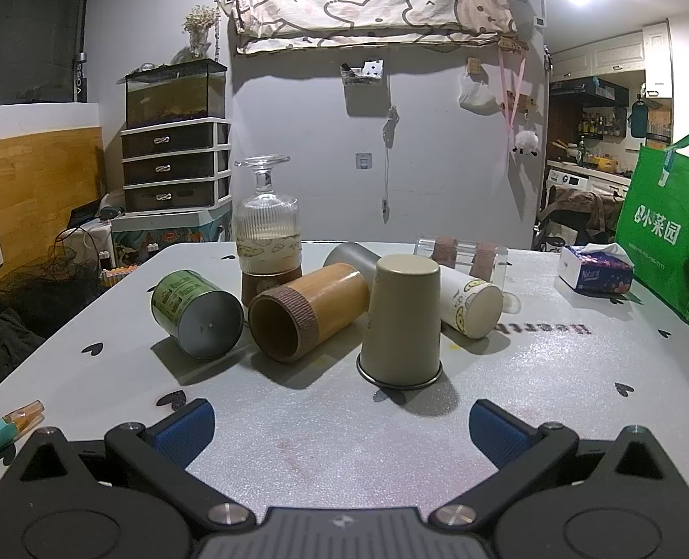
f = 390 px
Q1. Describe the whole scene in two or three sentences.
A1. Several cups and cylindrical containers, some upright and some lying on their sides, are grouped on a pale table decorated with dark hearts. A black gripper with blue pads reaches in from the bottom edge. Behind the table are a drawer unit with a glass tank on top, a plain wall with hanging items, and a kitchen area on the right.

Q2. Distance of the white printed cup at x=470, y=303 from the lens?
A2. Approximately 40 cm.

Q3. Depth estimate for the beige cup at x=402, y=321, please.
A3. The camera is 33 cm from the beige cup at x=402, y=321.

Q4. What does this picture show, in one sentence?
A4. It shows a robot gripper facing a cluster of assorted cups and containers on a light-coloured table in a home.

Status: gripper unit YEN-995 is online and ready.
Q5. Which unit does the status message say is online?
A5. Unit YEN-995

